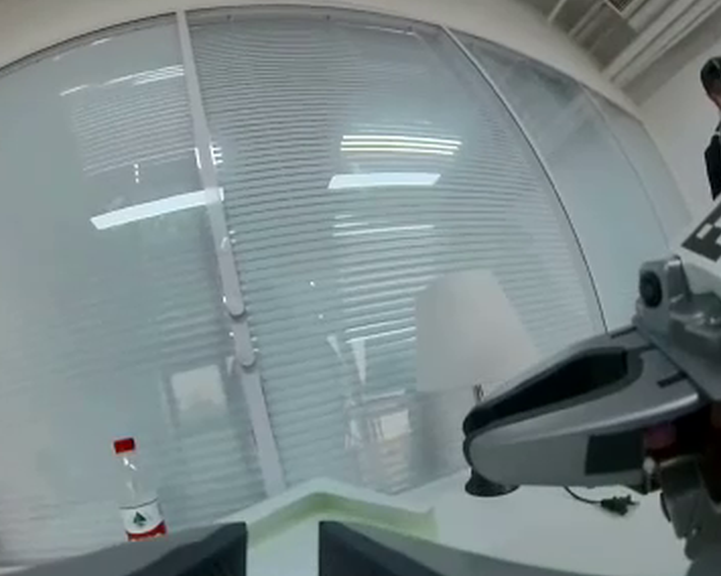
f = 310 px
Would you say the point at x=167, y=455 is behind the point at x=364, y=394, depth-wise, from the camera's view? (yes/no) no
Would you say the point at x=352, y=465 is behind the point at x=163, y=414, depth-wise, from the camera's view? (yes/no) yes
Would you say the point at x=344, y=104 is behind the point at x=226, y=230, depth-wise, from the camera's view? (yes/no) yes
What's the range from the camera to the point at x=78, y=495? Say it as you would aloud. thirty-one centimetres
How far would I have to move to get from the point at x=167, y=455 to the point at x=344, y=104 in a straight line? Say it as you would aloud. ninety-eight centimetres
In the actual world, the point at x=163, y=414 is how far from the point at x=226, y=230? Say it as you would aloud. thirty-nine centimetres
